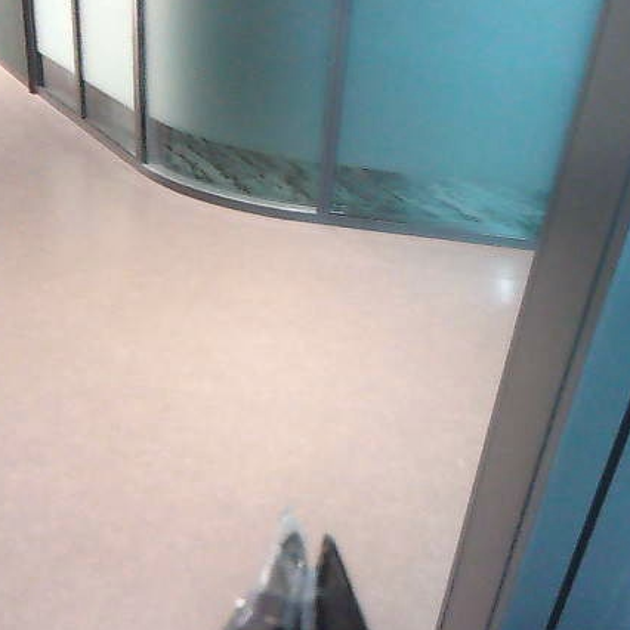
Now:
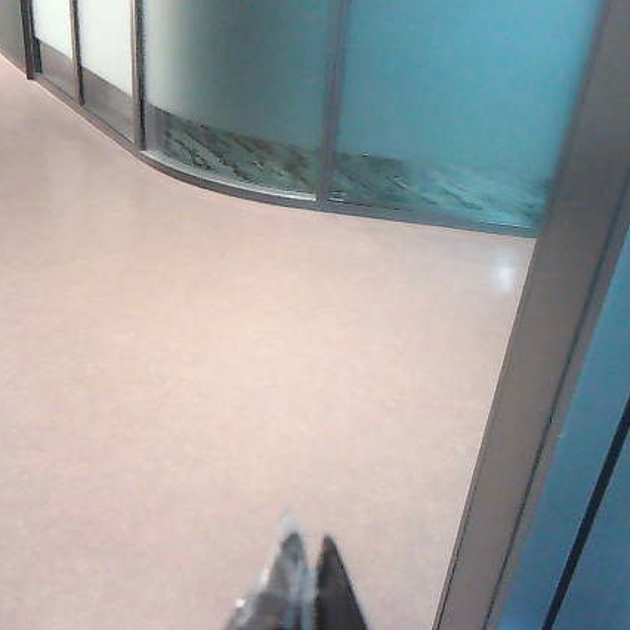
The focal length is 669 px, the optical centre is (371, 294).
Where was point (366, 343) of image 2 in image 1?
[366, 355]
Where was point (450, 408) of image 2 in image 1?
[450, 421]
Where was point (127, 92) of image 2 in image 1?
[129, 105]
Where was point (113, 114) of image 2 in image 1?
[114, 127]
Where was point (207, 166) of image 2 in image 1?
[208, 179]
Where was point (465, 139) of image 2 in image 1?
[464, 152]
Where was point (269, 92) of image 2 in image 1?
[270, 106]
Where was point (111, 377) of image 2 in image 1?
[112, 390]
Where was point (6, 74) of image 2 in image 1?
[8, 88]
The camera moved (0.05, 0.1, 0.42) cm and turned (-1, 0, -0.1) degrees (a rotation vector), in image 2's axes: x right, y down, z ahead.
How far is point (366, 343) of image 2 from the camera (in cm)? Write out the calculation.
In image 1: (366, 355)
Lens distortion: small
With the camera's turn undone = (366, 355) rotated by (1, 0, 0.1) degrees = (366, 343)
Disparity in x = 366 - 366 = 0 px, too small to triangulate
Depth ≈ 187.5 cm
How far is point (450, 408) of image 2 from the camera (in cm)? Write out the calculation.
In image 1: (450, 421)
Lens distortion: small
With the camera's turn undone = (450, 421) rotated by (1, 0, 0.1) degrees = (450, 409)
Disparity in y = 409 - 408 = 1 px, too small to triangulate
Depth ≈ 166.1 cm
